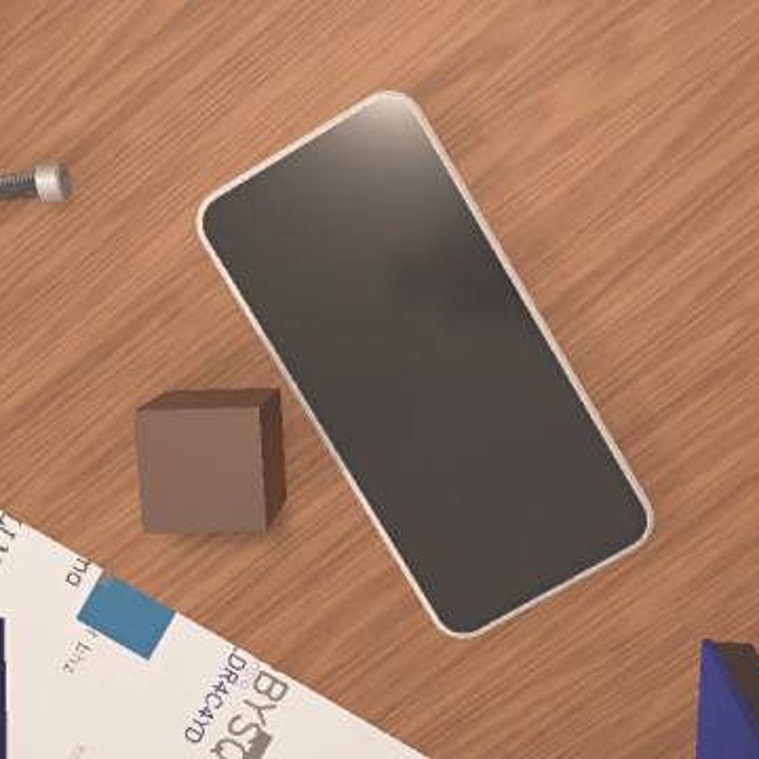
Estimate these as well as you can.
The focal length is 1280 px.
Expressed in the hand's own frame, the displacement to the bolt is 124 mm left, 57 mm up and 260 mm forward.
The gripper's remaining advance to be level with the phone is 260 mm.
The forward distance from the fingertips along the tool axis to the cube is 235 mm.
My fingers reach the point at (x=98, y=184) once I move 100 mm left, 57 mm up and 270 mm forward.
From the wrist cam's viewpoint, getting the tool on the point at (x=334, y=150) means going up.
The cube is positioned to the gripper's left.
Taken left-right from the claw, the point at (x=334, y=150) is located 28 mm left.
